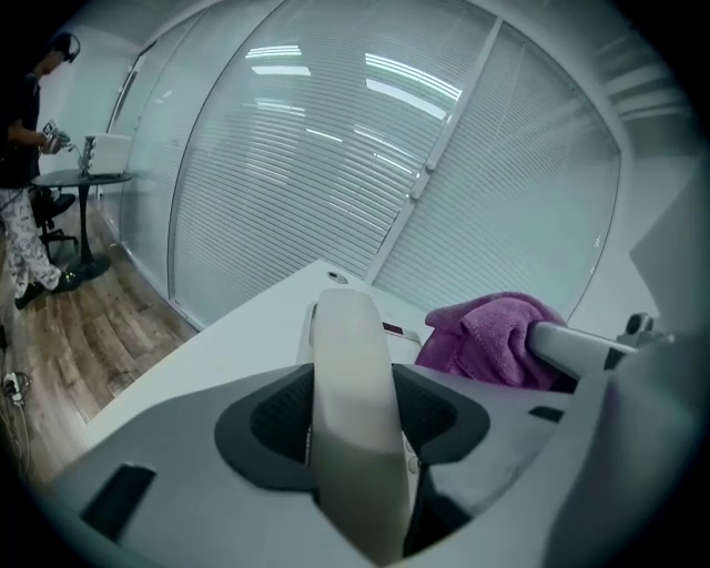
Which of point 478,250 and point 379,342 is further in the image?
point 478,250

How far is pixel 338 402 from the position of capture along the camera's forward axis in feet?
0.244

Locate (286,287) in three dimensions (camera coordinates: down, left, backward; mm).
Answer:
(11, 134, -318)

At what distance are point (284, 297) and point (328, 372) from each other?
0.230 m

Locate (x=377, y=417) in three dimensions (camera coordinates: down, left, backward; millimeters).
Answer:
(70, -12, -73)

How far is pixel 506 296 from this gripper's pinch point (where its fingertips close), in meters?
0.127

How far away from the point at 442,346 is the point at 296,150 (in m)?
0.679

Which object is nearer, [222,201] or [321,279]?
[321,279]

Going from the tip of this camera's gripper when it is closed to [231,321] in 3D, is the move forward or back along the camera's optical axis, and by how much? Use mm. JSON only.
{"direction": "forward", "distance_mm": 75}

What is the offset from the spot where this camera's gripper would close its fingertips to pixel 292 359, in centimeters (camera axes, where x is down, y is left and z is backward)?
(3.9, 8.2, -7.3)

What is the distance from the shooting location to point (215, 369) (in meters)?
0.124

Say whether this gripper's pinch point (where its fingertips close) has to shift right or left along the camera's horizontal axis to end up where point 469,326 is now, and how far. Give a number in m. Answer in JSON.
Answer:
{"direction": "right", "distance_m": 0.080}

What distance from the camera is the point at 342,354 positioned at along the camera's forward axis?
0.092 metres

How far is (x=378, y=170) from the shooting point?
0.475 m

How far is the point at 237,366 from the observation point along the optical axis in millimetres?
140

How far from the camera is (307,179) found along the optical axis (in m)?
0.507

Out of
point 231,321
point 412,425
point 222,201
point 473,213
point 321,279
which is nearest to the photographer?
point 412,425

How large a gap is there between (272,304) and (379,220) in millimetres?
419

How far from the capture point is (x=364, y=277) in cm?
57.6

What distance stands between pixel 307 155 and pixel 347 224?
28.0 cm

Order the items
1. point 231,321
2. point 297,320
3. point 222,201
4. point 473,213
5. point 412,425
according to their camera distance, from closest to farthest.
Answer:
point 412,425
point 231,321
point 297,320
point 473,213
point 222,201

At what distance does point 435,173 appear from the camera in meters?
0.460

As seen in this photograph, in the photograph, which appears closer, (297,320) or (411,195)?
(297,320)

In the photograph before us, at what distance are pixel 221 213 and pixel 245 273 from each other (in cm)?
28.6

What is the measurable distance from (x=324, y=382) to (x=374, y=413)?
31 mm

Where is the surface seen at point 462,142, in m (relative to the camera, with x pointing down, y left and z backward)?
(-0.470, -0.360, -0.410)

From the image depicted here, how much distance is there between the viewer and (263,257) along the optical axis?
616 mm
